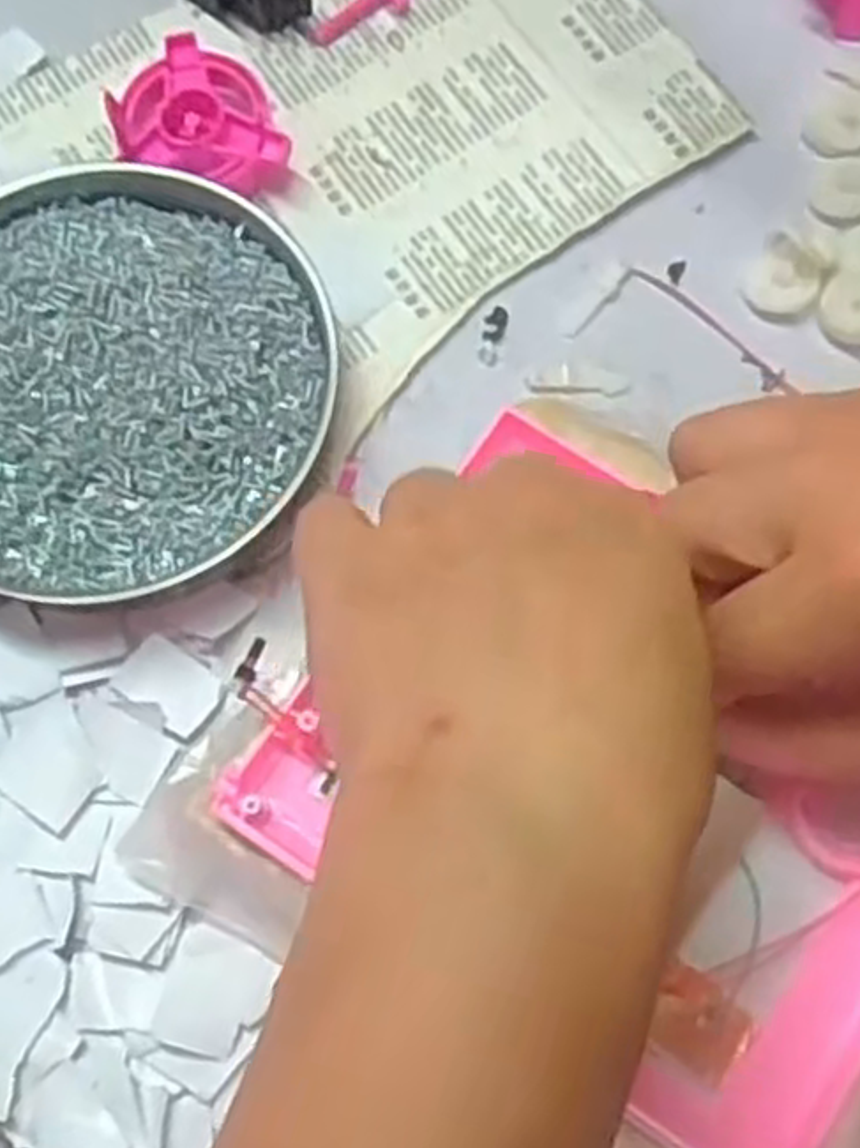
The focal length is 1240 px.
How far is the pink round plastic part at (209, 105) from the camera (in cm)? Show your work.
Edges: (114, 138), (288, 138)
True span ~ 5.5 cm
Span in the image = 288 - 114 = 174 px
Depth = focal length * true span / span in the image = 1240 * 5.5 / 174 = 39.2 cm
